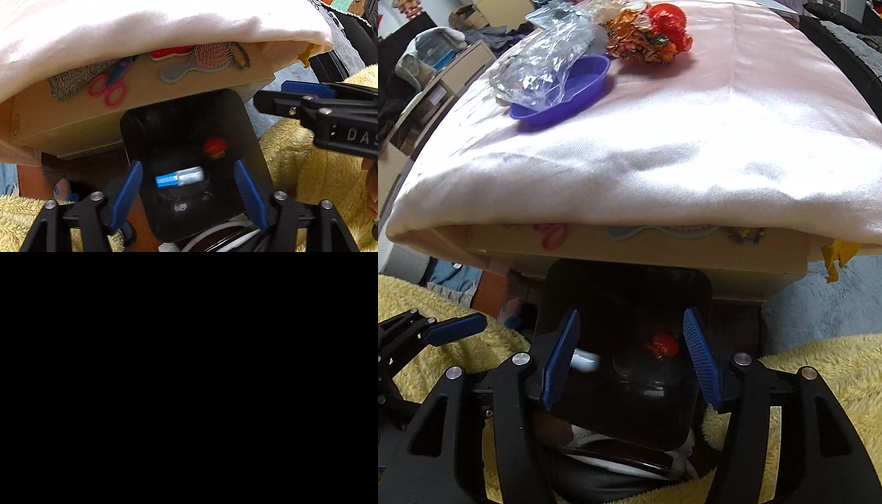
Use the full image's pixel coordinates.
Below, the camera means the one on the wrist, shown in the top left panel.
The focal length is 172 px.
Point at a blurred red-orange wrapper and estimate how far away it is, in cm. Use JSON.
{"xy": [214, 148], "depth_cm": 23.9}
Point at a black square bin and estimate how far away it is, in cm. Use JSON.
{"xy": [139, 128], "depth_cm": 22.6}
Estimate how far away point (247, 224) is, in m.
0.350
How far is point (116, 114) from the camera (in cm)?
23.1
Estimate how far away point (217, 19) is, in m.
0.111
